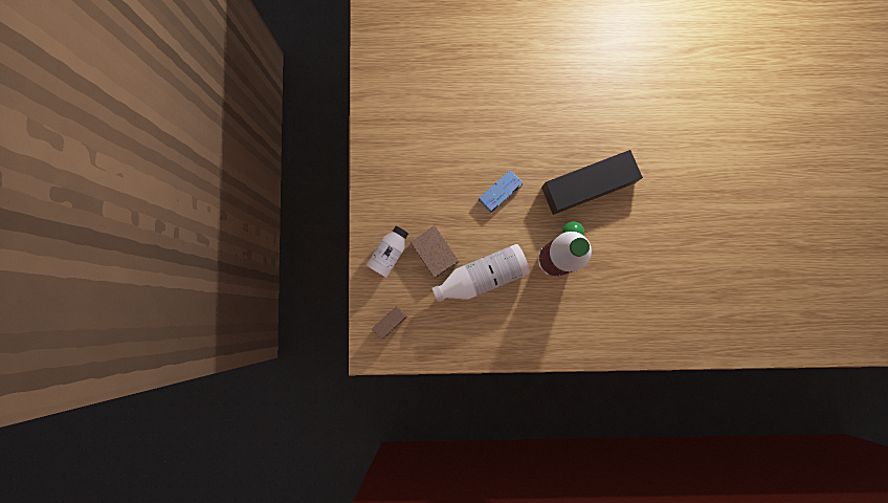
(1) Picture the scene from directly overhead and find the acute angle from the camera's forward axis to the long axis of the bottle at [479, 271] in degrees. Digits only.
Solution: 67
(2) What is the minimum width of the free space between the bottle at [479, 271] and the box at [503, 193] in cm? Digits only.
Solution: 7.9
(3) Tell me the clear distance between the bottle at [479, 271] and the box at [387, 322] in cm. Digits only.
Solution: 6.6
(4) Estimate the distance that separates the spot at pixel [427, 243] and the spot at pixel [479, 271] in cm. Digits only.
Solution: 11.9
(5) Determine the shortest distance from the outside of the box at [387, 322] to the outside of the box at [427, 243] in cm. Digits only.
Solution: 9.0
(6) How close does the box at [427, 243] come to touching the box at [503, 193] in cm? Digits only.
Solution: 10.3
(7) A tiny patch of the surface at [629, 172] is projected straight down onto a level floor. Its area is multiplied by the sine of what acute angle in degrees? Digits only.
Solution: 90
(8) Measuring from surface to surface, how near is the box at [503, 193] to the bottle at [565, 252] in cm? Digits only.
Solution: 12.0
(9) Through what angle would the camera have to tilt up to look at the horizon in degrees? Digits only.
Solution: 83
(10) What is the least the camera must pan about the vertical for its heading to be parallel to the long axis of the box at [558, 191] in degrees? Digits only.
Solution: 68
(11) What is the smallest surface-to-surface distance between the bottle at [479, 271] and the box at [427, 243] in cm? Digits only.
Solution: 1.0
